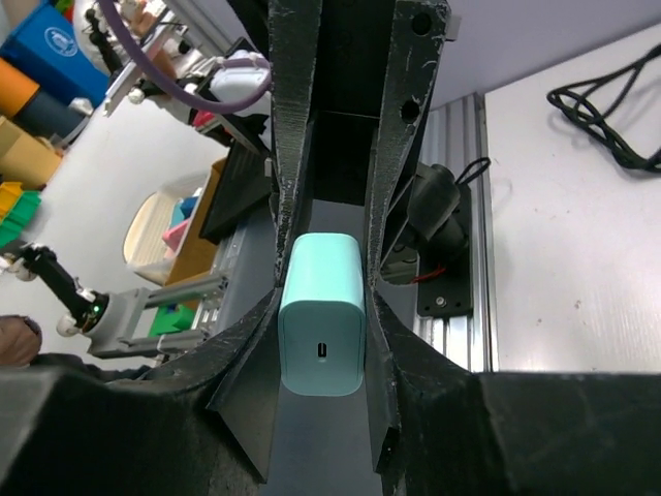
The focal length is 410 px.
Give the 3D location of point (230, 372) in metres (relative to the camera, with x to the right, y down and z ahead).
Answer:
(-0.019, 0.023, 0.072)

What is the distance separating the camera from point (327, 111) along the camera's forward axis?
19.1 cm

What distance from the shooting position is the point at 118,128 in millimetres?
2163

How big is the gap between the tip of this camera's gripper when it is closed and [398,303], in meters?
0.416

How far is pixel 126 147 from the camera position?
1.957 metres

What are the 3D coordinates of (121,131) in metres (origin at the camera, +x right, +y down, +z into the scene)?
(-1.147, -0.603, 2.124)

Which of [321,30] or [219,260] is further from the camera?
[219,260]

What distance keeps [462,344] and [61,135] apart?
2584mm

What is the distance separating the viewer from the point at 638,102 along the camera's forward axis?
49.6 cm

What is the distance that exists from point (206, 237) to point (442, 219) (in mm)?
646

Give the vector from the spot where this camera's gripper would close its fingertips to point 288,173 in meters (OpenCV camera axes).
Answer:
(-0.015, -0.048, 0.016)

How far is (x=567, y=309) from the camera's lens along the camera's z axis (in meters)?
0.423

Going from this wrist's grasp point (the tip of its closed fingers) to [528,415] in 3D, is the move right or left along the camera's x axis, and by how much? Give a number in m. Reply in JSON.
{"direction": "right", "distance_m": 0.020}

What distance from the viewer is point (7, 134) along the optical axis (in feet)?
6.628

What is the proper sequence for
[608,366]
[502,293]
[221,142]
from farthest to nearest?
[221,142] → [502,293] → [608,366]

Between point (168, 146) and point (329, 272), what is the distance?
1.765 metres

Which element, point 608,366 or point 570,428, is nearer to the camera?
point 570,428

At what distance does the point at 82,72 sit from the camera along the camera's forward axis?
2.229 metres

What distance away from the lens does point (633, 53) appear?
538 mm

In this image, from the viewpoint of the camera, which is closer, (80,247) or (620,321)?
(620,321)

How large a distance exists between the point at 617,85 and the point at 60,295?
1.077 metres

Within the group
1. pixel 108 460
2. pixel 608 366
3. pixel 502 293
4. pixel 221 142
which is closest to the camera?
pixel 108 460

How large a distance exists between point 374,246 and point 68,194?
92.32 inches

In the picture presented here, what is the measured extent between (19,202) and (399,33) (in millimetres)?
2453

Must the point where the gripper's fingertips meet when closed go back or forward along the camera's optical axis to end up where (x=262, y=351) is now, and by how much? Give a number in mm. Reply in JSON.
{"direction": "back", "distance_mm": 63}

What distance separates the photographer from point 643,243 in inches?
16.22

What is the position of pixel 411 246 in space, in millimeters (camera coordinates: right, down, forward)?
(87, 1, 485)
